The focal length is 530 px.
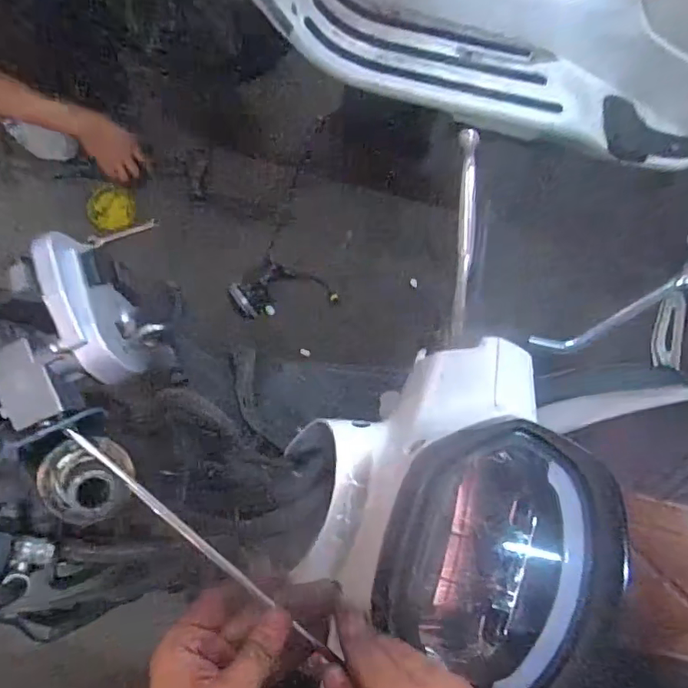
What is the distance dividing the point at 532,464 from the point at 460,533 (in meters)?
0.082

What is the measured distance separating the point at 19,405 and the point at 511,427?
30.1 cm

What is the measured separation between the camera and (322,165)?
45.08 inches

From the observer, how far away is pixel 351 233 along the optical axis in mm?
1145

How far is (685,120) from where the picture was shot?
826 millimetres

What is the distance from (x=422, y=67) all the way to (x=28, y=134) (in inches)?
31.78

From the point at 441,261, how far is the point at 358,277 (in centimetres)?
18.1

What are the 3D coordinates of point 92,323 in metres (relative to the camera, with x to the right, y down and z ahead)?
(-0.129, -0.008, 0.271)

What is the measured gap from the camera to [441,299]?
3.473 ft

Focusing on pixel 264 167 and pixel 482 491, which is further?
pixel 264 167

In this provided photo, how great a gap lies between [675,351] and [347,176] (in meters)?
0.679

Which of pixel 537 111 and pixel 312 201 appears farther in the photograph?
pixel 312 201

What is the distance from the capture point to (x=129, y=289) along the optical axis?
1118 mm

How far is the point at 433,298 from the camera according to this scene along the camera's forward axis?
106.6cm

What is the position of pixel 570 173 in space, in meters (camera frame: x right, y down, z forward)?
(0.380, -0.276, 0.964)

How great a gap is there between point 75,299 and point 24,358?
0.050 metres

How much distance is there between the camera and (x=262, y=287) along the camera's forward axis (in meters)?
1.133

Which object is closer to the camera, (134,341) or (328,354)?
(134,341)

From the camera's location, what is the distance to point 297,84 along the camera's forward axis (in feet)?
3.609

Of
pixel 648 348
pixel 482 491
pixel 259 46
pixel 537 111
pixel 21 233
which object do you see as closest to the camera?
pixel 482 491

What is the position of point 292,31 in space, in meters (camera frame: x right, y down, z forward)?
(-0.072, -0.415, 0.792)

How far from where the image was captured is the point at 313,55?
83.5 centimetres

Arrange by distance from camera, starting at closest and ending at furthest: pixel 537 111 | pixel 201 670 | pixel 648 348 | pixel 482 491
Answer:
pixel 201 670 → pixel 482 491 → pixel 648 348 → pixel 537 111
